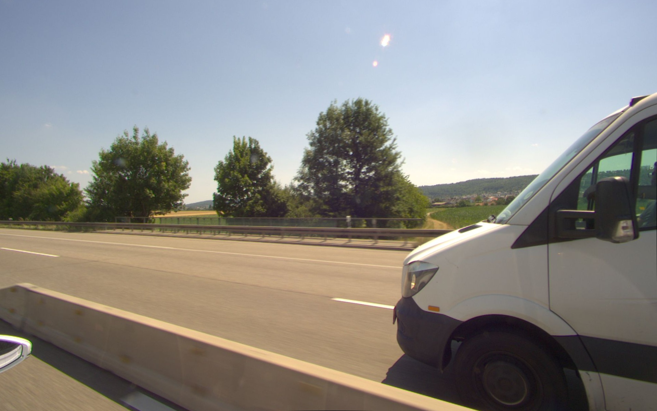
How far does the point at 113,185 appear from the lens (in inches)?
1336

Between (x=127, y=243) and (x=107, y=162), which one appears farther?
(x=107, y=162)

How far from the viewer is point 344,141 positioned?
87.0 ft

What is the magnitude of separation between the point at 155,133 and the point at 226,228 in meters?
17.3

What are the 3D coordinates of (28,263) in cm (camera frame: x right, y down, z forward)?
(-933, 153, 1043)

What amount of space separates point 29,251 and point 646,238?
1830 cm

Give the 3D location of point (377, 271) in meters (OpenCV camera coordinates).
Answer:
(1.30, 1.52, 9.00)

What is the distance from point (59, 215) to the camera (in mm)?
39654

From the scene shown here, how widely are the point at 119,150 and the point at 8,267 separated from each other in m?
24.1

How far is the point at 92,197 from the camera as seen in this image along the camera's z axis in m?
34.5

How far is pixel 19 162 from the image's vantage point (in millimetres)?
53516

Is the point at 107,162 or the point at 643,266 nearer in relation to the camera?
the point at 643,266

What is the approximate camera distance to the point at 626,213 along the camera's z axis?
2108 millimetres

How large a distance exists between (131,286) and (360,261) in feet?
20.6

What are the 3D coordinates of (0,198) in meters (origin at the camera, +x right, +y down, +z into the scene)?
(-48.66, -1.89, 49.80)

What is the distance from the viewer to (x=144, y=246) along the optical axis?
52.1 ft

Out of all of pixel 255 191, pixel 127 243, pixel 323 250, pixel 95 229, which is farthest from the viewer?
pixel 255 191

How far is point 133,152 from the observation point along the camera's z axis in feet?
98.4

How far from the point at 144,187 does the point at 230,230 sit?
16585 millimetres

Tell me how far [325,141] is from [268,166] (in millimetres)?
9233

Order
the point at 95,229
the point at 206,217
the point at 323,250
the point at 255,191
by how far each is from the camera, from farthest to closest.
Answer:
1. the point at 255,191
2. the point at 95,229
3. the point at 206,217
4. the point at 323,250

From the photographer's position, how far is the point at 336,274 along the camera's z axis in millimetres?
8503

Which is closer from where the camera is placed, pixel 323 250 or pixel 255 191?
pixel 323 250
